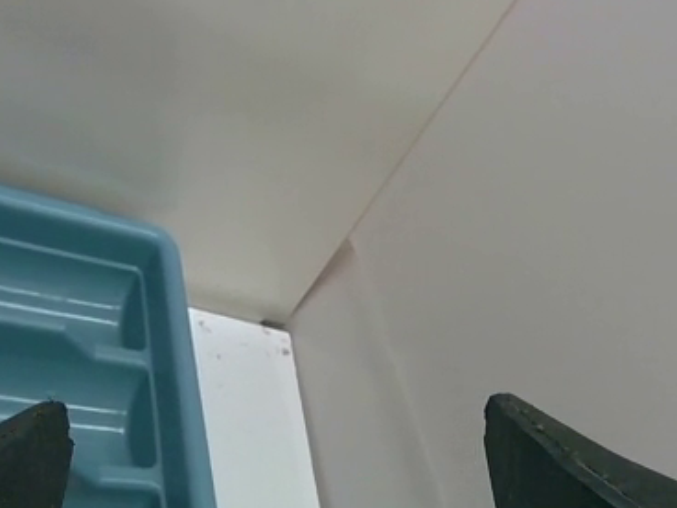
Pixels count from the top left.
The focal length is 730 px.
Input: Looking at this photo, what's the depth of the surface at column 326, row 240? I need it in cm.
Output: 77.9 centimetres.
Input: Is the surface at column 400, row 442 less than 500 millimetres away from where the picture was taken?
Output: No.
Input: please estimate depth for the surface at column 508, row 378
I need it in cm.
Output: 53.7 centimetres.
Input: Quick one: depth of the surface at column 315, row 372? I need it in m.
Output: 0.767 metres.
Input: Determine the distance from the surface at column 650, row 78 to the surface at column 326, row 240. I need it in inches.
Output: 14.5 inches.
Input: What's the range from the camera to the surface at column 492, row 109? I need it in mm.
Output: 627 millimetres.
